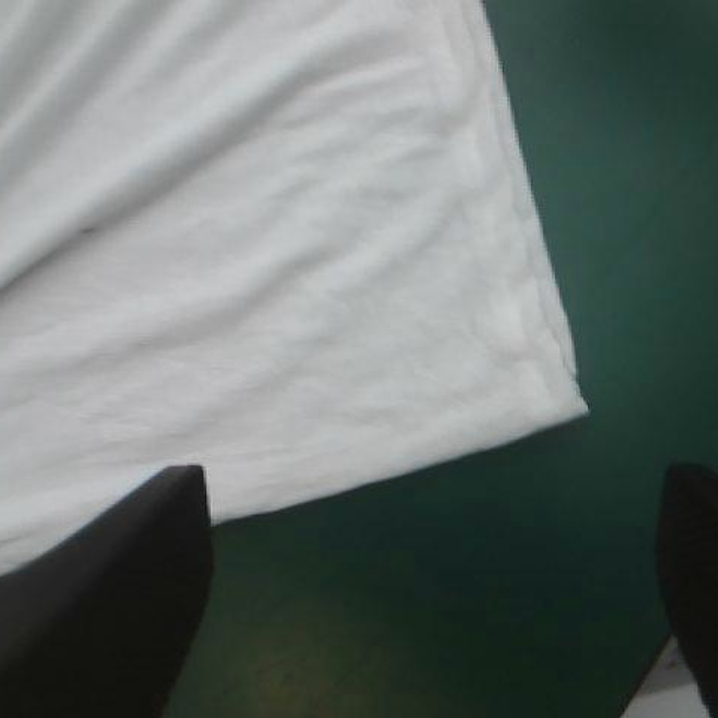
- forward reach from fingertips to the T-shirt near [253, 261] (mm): 171
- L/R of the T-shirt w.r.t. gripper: left
